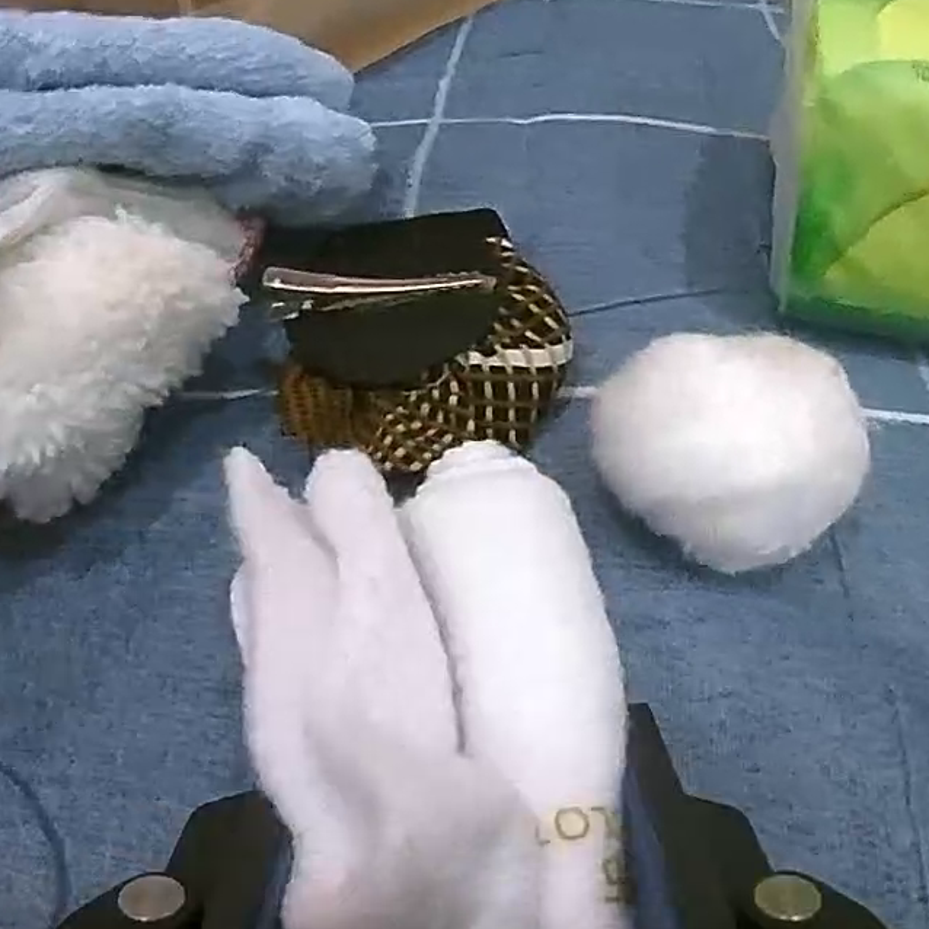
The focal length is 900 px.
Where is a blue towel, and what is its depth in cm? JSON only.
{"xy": [112, 115], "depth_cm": 14.2}
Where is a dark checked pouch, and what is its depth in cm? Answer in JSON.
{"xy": [433, 341], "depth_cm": 16.3}
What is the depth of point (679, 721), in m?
0.13
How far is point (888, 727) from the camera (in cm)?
12.7
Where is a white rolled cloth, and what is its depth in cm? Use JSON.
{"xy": [433, 676], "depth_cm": 10.4}
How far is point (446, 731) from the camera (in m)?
0.10
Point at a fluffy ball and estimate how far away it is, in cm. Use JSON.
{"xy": [731, 450], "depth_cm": 12.9}
